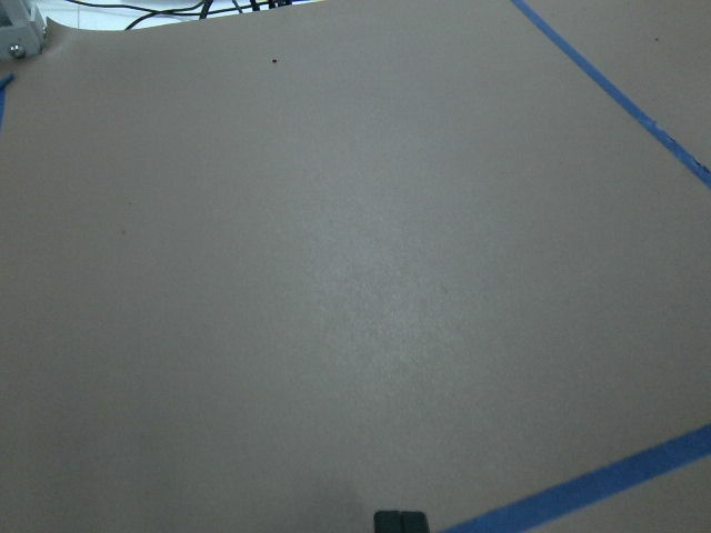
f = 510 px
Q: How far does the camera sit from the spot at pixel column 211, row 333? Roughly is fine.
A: 23 centimeters
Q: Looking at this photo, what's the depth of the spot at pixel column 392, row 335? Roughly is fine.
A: 23 centimeters
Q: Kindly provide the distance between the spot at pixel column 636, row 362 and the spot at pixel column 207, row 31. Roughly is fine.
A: 37 centimeters
